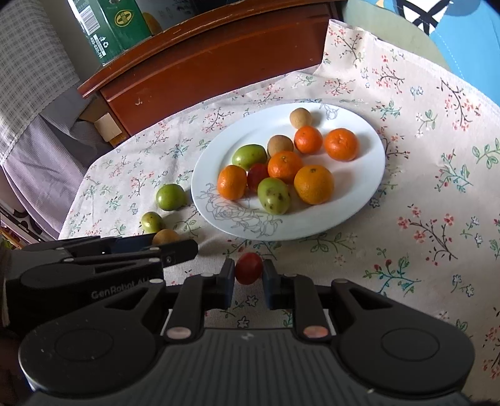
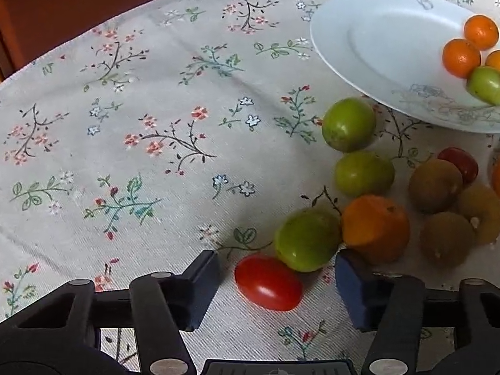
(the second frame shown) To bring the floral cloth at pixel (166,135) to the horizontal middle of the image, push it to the right.
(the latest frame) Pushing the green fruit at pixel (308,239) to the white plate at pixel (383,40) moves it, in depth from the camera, farther
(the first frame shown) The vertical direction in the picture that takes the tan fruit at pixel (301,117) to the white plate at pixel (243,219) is down.
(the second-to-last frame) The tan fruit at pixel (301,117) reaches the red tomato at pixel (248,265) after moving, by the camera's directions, 6.1 cm to the left, 13.9 cm down and 11.4 cm back.
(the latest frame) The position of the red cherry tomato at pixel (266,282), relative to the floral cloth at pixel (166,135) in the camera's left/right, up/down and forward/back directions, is 6.4 cm to the right, 6.6 cm down and 7.3 cm back.
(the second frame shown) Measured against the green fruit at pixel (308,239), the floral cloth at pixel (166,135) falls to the left in the image.
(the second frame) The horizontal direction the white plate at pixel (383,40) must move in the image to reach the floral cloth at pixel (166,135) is left.
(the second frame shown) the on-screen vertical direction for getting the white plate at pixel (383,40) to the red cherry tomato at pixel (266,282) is down
